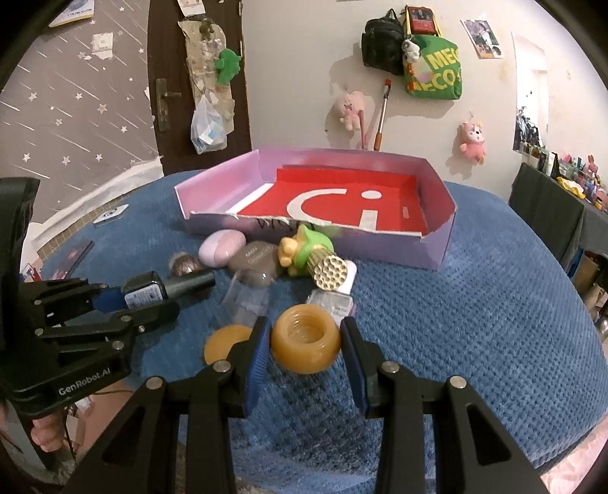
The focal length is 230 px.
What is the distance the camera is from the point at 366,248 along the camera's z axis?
0.213 metres

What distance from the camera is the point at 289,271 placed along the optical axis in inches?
8.09

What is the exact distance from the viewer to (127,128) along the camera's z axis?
0.544m

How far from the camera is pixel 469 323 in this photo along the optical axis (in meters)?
0.151

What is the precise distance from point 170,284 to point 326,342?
122 mm

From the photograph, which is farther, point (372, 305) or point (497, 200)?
point (497, 200)

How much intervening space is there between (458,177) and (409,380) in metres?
1.550

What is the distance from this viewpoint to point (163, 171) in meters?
0.822

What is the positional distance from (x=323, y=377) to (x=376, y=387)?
0.073 metres

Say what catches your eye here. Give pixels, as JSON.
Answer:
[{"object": "amber ring-shaped cap", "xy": [306, 338]}]

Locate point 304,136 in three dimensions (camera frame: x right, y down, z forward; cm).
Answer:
(-0.3, -82.1, 134.6)

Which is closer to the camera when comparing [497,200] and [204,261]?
[204,261]

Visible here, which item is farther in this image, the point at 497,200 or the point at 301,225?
the point at 497,200

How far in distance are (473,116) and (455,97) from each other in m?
0.206

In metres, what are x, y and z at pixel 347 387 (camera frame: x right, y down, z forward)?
(0.026, 0.076, 0.127)

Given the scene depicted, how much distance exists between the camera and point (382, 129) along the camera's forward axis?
1.162 meters

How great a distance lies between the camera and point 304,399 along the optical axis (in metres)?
0.122

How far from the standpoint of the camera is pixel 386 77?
94.7 centimetres
